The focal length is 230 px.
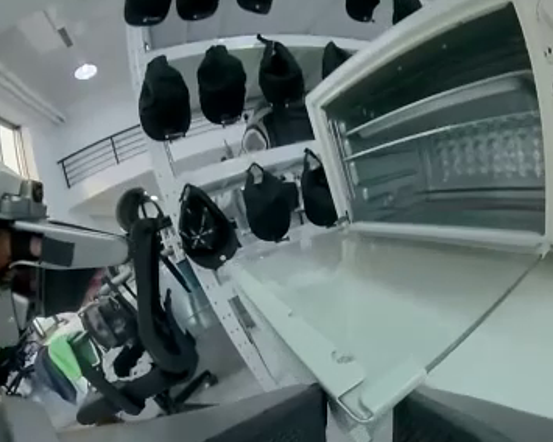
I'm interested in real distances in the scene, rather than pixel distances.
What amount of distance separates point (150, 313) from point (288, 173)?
0.756 metres

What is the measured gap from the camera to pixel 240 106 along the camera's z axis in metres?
0.788

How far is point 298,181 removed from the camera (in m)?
0.902

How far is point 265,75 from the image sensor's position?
0.787 metres

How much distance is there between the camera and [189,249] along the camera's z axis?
0.720m

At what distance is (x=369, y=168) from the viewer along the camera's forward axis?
434 millimetres

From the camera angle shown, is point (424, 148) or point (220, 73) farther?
point (220, 73)

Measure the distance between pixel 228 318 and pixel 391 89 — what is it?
784 mm

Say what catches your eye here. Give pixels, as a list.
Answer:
- white toaster oven (488, 112)
- door handle (351, 411)

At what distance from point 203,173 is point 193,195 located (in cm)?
7.9

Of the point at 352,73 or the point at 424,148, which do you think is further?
the point at 424,148

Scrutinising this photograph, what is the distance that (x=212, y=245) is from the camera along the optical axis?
0.747m

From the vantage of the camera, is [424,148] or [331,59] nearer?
[424,148]

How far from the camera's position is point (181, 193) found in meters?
0.751

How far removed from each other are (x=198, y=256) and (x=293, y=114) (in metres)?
0.653

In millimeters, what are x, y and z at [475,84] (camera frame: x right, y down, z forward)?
(182, -154, 173)

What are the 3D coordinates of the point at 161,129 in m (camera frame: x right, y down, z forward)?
(-0.340, -0.264, 0.704)

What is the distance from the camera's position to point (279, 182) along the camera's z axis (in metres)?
0.766
